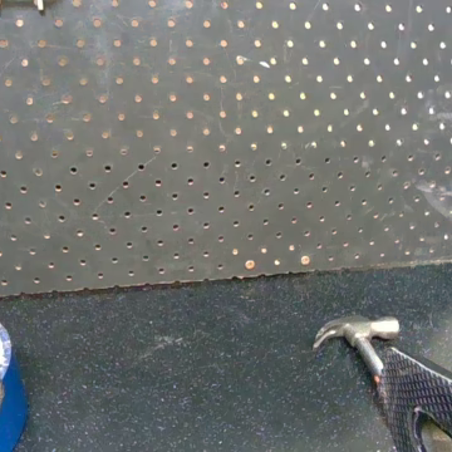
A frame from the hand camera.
Q1. If the gripper was sweeping rightward in the camera view to line up with the small hammer at x=359, y=328 and stopped now, which describes its error, stopped short or overshot?
A1. stopped short

Q2. Moving sideways, through which edge could the small hammer at x=359, y=328 leave the frame after the shorter trip: right or left?
A2. right

